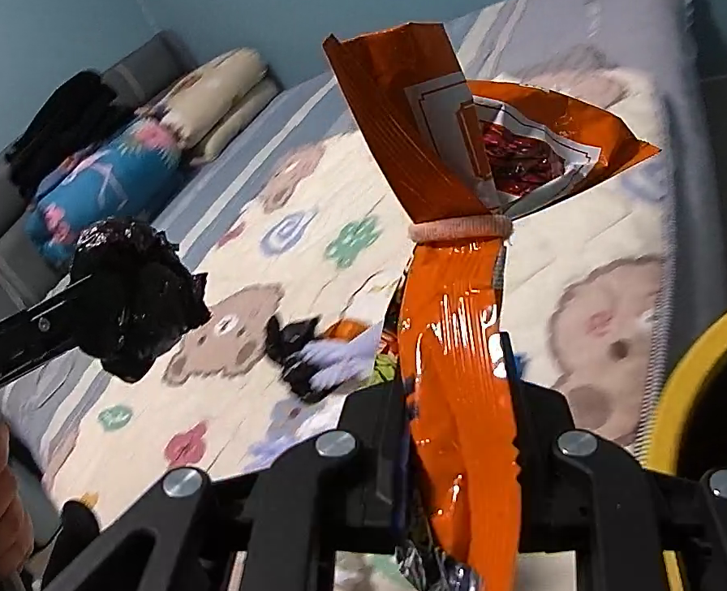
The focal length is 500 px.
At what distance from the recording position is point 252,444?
0.529 meters

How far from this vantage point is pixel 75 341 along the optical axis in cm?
18.8

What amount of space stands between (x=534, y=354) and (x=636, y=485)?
13.33 inches

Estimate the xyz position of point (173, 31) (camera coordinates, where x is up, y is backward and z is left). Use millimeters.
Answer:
(1348, -2282, 1090)

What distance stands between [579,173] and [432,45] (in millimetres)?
50

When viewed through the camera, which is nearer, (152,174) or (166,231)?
(166,231)

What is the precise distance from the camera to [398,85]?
0.099 m

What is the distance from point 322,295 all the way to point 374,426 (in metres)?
0.571

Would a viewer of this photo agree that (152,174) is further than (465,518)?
Yes

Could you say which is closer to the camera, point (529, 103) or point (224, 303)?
point (529, 103)

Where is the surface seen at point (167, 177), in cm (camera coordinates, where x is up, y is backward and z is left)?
(41.4, -175.2, 75.4)

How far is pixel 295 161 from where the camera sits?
1074 mm

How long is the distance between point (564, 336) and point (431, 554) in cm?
33.6

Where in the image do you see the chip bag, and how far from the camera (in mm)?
[460,343], 96 mm

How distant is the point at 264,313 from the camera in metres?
0.713

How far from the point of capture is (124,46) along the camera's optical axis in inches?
88.01

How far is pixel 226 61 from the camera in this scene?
2028 mm

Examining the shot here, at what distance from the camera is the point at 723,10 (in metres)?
1.094
